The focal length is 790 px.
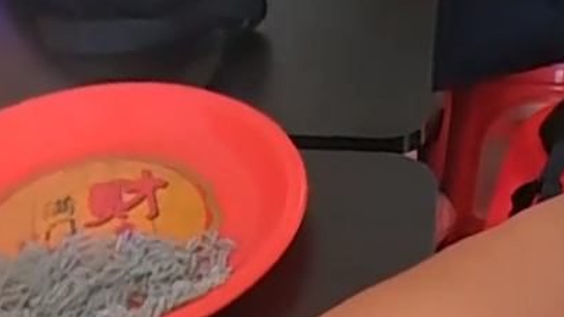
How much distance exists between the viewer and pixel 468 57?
1.140 meters

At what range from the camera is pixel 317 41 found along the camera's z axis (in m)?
1.117

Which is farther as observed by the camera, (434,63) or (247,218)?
(434,63)

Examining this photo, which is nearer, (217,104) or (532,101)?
(217,104)

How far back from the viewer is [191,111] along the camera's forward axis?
49.9 cm

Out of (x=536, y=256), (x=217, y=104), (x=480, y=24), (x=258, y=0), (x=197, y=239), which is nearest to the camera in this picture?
(x=536, y=256)

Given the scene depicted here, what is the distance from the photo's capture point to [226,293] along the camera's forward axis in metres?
0.363

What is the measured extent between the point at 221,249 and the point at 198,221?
3.4 centimetres

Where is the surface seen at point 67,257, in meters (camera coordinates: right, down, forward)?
(-0.112, 0.052, 0.413)

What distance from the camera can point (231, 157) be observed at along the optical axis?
46.7cm

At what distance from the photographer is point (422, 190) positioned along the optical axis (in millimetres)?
503

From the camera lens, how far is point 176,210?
1.497ft

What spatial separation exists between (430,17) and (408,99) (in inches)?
10.52

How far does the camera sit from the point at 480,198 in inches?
58.02

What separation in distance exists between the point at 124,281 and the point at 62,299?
3.1 centimetres

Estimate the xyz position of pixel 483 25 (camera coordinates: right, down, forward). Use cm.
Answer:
(27.2, -17.9, 107.5)

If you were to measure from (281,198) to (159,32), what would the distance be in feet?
0.740

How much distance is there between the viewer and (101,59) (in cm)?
59.9

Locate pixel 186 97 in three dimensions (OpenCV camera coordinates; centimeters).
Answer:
(-6.1, -3.9, 50.7)

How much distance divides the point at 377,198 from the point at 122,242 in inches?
6.91

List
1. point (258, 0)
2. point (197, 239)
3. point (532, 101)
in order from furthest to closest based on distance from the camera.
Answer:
point (532, 101) > point (258, 0) > point (197, 239)

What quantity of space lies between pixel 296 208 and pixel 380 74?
818 mm
